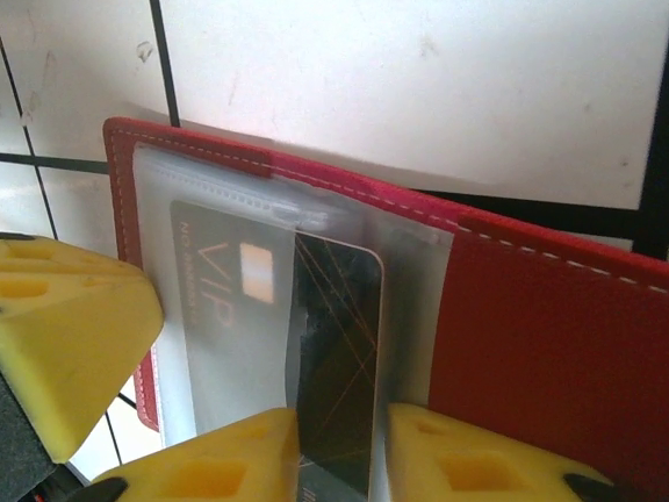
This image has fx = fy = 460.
est. distance the surface at <216, 302> to the VIP card at <228, 291>	0.2 inches
Euclidean the surface at <660, 202>–the card holder at <565, 349>	0.9 inches
d(the dark credit card at <338, 325>, the surface at <55, 432>)	2.4 inches
farther object (the card holder at <565, 349> | the VIP card at <228, 291>)	the VIP card
